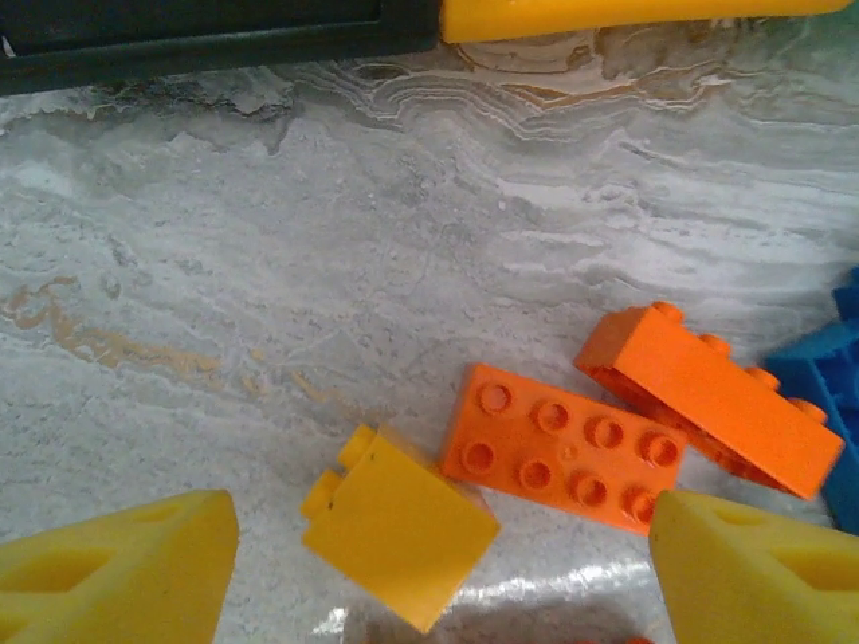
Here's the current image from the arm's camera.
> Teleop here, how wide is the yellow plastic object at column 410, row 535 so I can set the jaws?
Roughly 4.4 cm.
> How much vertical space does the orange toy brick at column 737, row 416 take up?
Roughly 3.2 cm.
